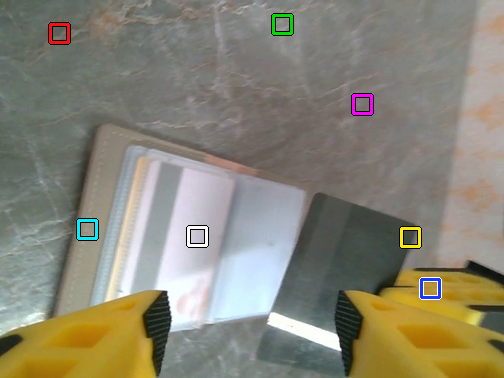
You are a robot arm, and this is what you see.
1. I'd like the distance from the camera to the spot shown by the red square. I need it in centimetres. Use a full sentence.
Along the camera's viewing axis, the spot shown by the red square is 12.3 cm out.
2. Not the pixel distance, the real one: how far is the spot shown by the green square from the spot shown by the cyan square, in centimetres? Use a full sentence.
Going straight from the spot shown by the green square to the spot shown by the cyan square covers 17.2 cm.
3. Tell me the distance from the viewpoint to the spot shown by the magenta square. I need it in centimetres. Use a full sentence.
From where the picture was taken, the spot shown by the magenta square is about 28.9 cm away.
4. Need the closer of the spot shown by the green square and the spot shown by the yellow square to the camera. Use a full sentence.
Comparing how far the spot shown by the green square and the spot shown by the yellow square are from the camera, the nearer is the spot shown by the yellow square.
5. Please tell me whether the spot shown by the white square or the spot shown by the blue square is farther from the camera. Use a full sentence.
For the spot shown by the white square versus the spot shown by the blue square, the deeper object is the spot shown by the white square.
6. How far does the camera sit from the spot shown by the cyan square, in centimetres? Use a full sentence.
Relative to the camera, the spot shown by the cyan square sits at a depth of 14.1 cm.
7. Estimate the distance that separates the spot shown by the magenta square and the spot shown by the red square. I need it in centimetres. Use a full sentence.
The distance from the spot shown by the magenta square to the spot shown by the red square is 24.7 cm.
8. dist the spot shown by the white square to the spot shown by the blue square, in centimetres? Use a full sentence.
The distance from the spot shown by the white square to the spot shown by the blue square is 12.1 cm.
